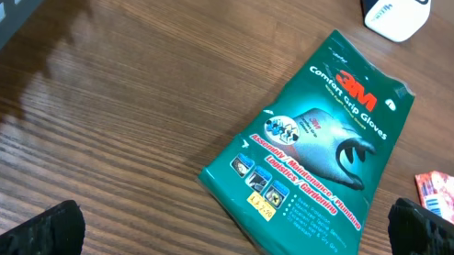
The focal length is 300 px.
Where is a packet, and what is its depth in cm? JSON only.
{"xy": [290, 178], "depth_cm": 23.5}
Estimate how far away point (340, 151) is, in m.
0.28
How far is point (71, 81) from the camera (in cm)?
23.0
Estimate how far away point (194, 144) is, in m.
0.25
